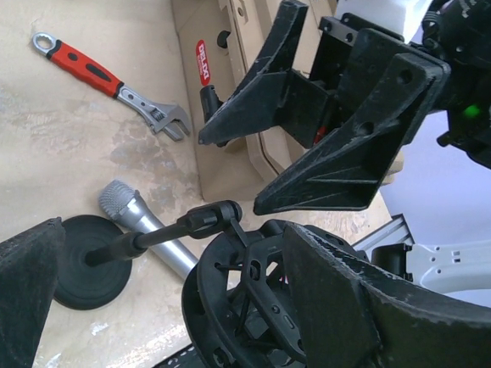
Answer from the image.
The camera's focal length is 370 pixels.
In a sideways sweep starting at the far right edge of the camera view, does the gripper line up with the microphone after or before its current spot?
A: after
B: before
=> A
In which direction, left or right, would the microphone travel across the frame if it were taken away from the middle?
A: left
B: right
=> A
